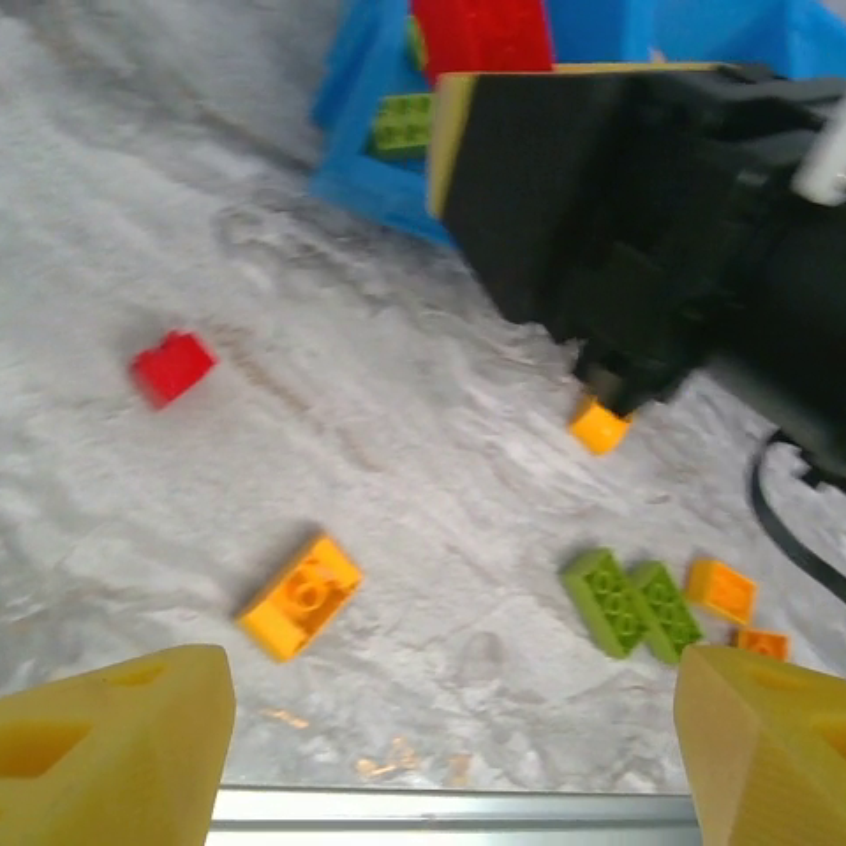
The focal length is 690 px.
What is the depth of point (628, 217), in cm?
14.2
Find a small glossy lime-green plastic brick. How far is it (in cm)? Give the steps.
Pixel: (601, 591)
Opposite edges: (583, 556), (633, 649)
Apparent span = √((633 - 583)² + (649 - 556)²) = 106 px
True span ≈ 7.0 cm
Depth = focal length × true span / apparent span = 690 × 7.0 / 106 = 45.6 cm
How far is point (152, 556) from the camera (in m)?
0.326
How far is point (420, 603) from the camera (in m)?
0.392
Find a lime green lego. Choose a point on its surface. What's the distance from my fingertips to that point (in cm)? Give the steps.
Where the fingertips would meet: pixel (453, 684), depth ≈ 9.3 cm
Lime green lego: pixel (402, 127), depth ≈ 40.4 cm
Ahead = object depth - fingertip depth = 40.4 - 9.3 = 31.1 cm
Right of the fingertips ≈ -2.5 cm
Down from the fingertips ≈ -20.9 cm
Distance = √(ahead² + right² + down²) = √(31.1² + (-2.5)² + (-20.9)²) = 37.6 cm
